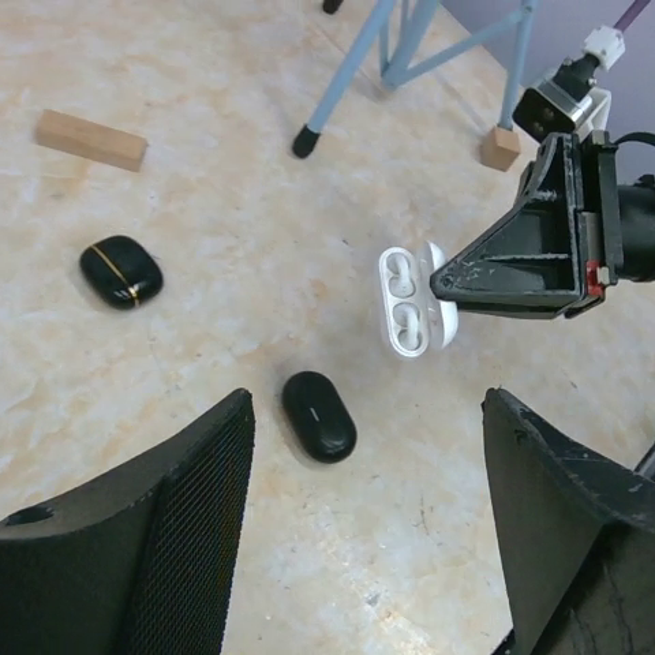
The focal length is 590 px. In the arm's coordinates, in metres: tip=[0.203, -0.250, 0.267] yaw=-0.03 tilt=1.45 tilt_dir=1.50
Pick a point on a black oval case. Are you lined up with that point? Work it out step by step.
Black oval case: pixel (314, 405)
Where the gripper would land if it went straight down: (225, 579)
Gap right in the picture: about 0.041 m
Gap up in the picture: about 0.108 m
Picture right, in the arm's axes = (cos(yaw), sin(yaw)) = (cos(-0.03), sin(-0.03)) = (1.000, -0.030)
Picture up, in the arm's axes = (-sin(yaw), cos(yaw)) = (0.030, 1.000)
Move = gap right * picture right + gap up * picture up = 0.041 * (1.000, -0.030) + 0.108 * (0.030, 1.000) = (0.044, 0.107) m
New position = tip + move = (0.203, -0.250) + (0.044, 0.107) = (0.247, -0.143) m
Length of the move = sqrt(0.044^2 + 0.107^2) = 0.116 m
Lined up (within 0.02 m)? 0.116 >= 0.02, so no
